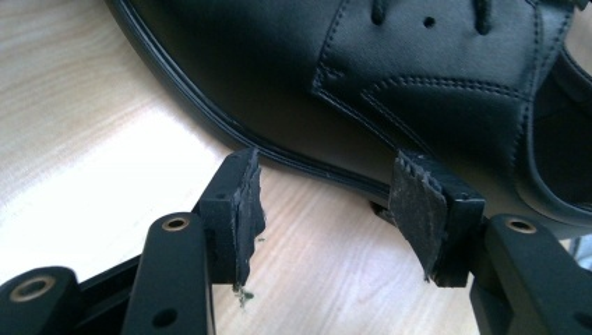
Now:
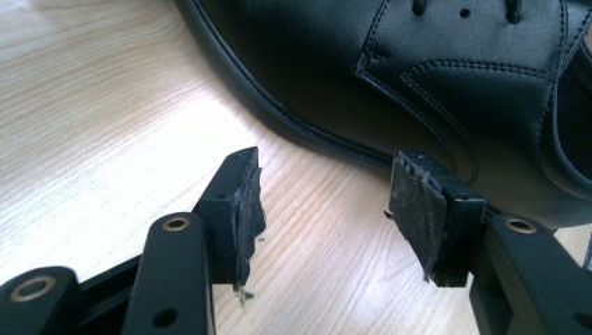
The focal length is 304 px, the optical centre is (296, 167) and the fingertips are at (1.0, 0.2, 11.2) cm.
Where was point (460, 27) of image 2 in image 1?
[424, 38]
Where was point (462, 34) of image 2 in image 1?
[427, 46]
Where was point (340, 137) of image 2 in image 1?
[303, 156]
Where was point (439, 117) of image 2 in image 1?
[405, 139]
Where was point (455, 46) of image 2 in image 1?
[420, 60]
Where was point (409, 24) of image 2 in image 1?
[368, 35]
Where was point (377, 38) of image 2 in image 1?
[333, 51]
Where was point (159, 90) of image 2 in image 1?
[99, 111]
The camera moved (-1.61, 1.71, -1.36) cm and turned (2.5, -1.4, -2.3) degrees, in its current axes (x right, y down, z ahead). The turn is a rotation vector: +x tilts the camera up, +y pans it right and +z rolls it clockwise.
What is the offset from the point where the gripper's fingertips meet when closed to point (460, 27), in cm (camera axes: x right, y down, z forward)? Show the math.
In image 1: (424, 38)
Lens distortion: small
With the camera's turn undone = (424, 38) rotated by (-2.5, 1.4, 2.3) degrees = (435, 57)
Shift in y = 57 - 27 = 30 px
Pixels from centre = 57 - 167 = -110 px
Depth = (focal length * move down - pixels from centre * move ahead) / shift = (304 * 1.71 - (-110) * (-1.36)) / 30 = (519.84 - 149.6) / 30 = 370.24 / 30 = 12.3 cm
Right of the camera = (x - centre x) * depth / focal length = (460 - 296) * 12.3 / 304 = 6.6 cm
Down from the camera = (y - centre y) * depth / focal length = (27 - 167) * 12.3 / 304 = -5.7 cm
From the fingertips = (right, down, depth) - fingertips = (6.6, -5.7, 12.3) - (1.0, 0.2, 11.2) = (5.6, -5.9, 1.1) cm
If I closed now, would that point be between the fingertips? no
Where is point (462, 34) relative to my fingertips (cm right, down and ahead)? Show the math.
In image 1: (427, 46)
Lens distortion: small
With the camera's turn undone = (427, 46) rotated by (-2.5, 1.4, 2.3) degrees = (438, 65)
Shift in y = 65 - 34 = 31 px
Pixels from centre = 65 - 167 = -102 px
Depth = (focal length * move down - pixels from centre * move ahead) / shift = (304 * 1.71 - (-102) * (-1.36)) / 31 = (519.84 - 138.72) / 31 = 381.12 / 31 = 12.3 cm
Right of the camera = (x - centre x) * depth / focal length = (462 - 296) * 12.3 / 304 = 6.7 cm
Down from the camera = (y - centre y) * depth / focal length = (34 - 167) * 12.3 / 304 = -5.4 cm
From the fingertips = (right, down, depth) - fingertips = (6.7, -5.4, 12.3) - (1.0, 0.2, 11.2) = (5.7, -5.6, 1.1) cm
If I closed now, would that point be between the fingertips? no
